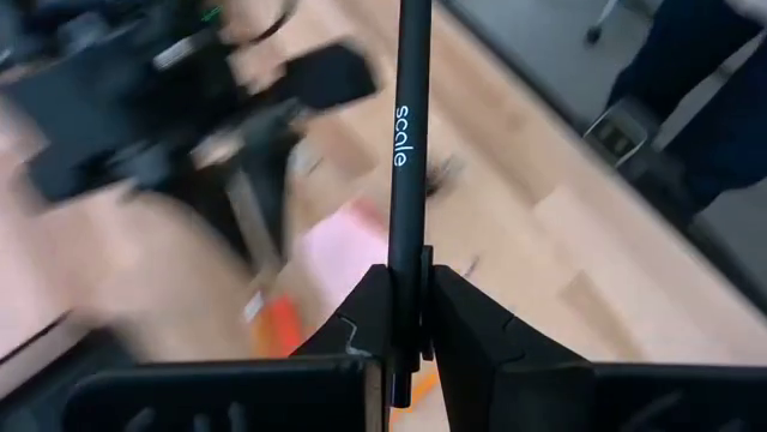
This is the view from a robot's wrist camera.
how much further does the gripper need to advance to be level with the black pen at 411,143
0.3 in
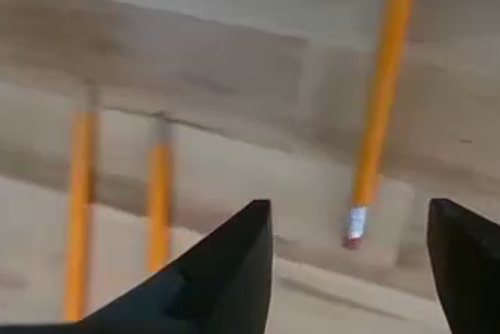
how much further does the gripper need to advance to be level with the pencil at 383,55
3.1 in
